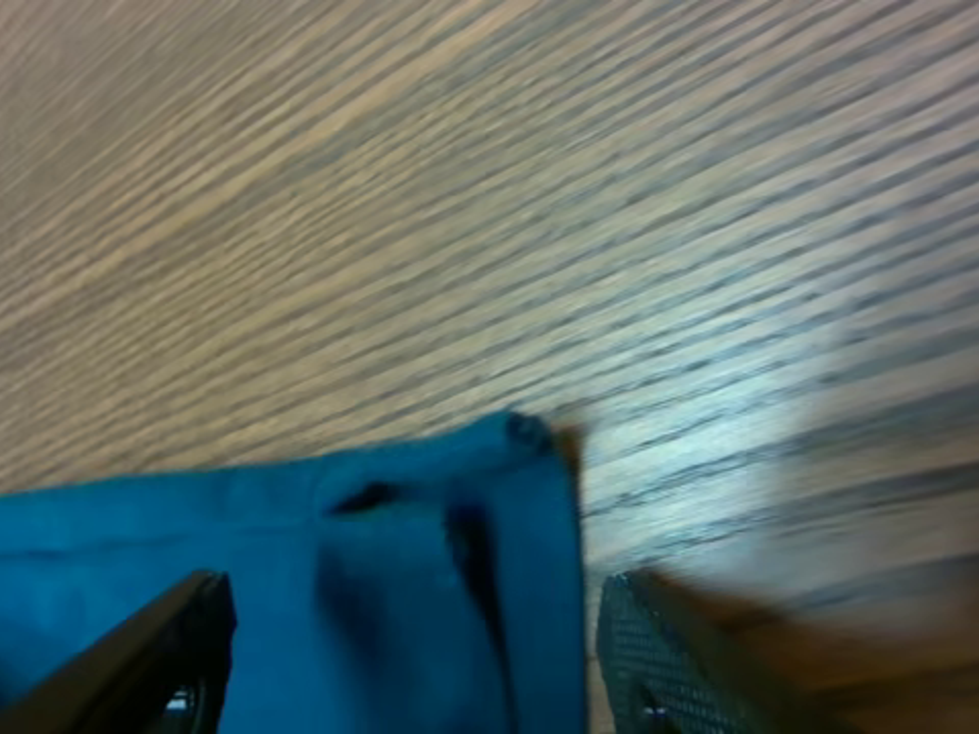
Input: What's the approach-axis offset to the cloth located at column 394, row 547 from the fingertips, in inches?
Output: 0.6 in
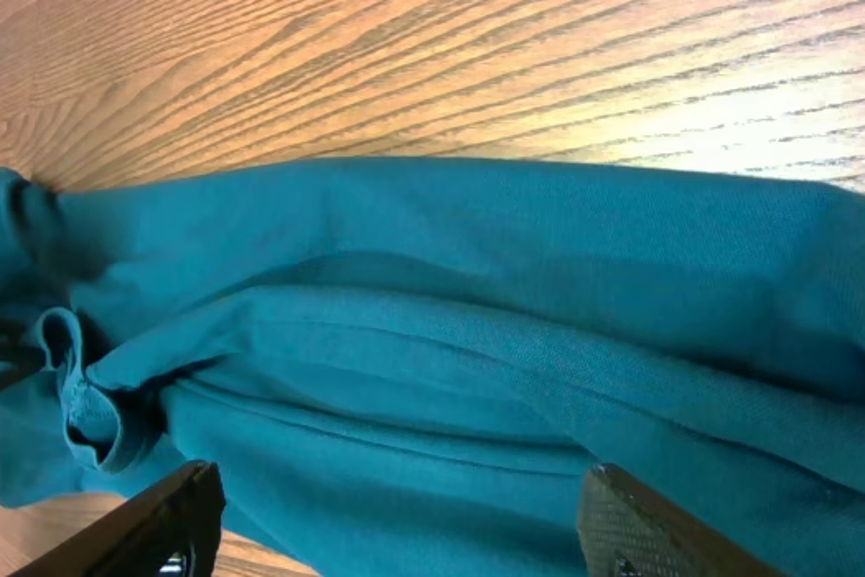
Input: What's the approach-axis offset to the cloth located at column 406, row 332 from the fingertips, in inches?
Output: 4.9 in
